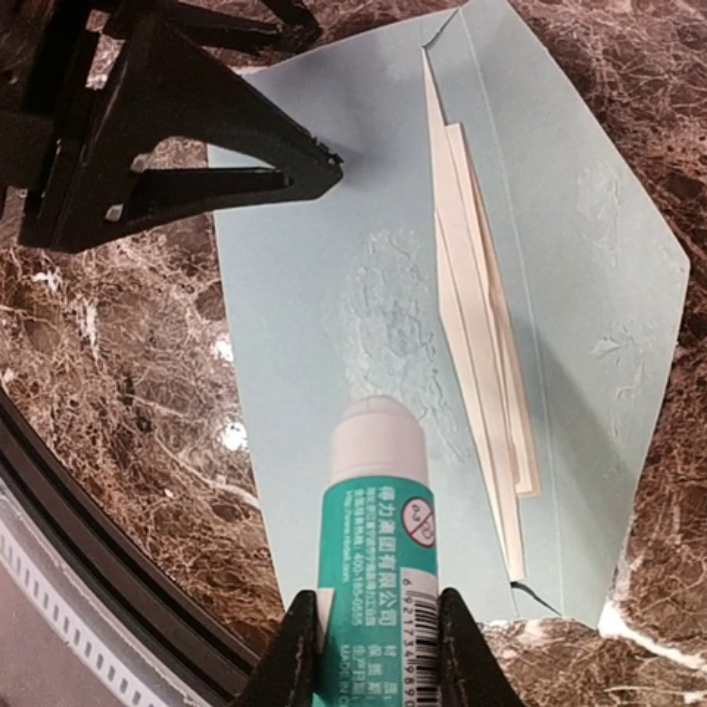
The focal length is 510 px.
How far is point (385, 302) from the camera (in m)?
0.168
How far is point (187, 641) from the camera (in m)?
0.211
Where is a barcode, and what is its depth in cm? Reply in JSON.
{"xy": [420, 585], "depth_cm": 8.1}
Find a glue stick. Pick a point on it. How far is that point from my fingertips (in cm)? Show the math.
Where the fingertips would meet: pixel (376, 610), depth ≈ 9.4 cm
Glue stick: pixel (377, 595), depth ≈ 7.7 cm
Ahead = object depth - fingertip depth = 7.7 - 9.4 = -1.7 cm
Right of the fingertips ≈ 0.0 cm
Down from the fingertips ≈ -1.2 cm
Distance = √(ahead² + right² + down²) = √((-1.7)² + 0.0² + (-1.2)²) = 2.1 cm
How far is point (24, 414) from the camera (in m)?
0.245
